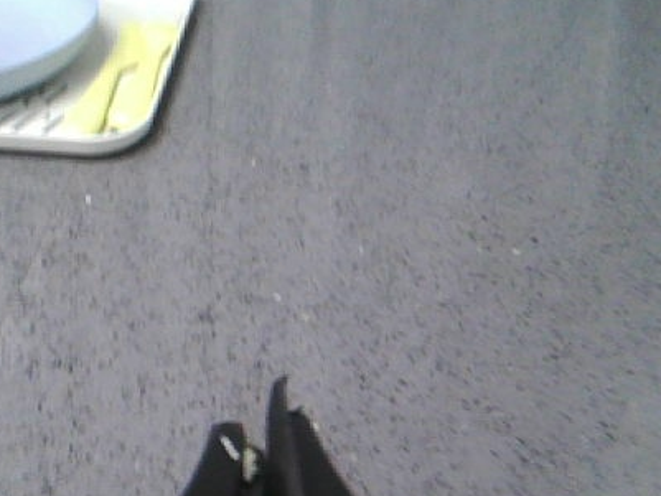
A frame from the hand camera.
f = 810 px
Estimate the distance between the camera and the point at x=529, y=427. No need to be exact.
Maybe 31 cm.
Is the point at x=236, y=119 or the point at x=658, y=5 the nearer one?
It looks like the point at x=236, y=119 is nearer.
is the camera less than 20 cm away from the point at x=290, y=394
no
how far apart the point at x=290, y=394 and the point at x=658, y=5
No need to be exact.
~51 cm
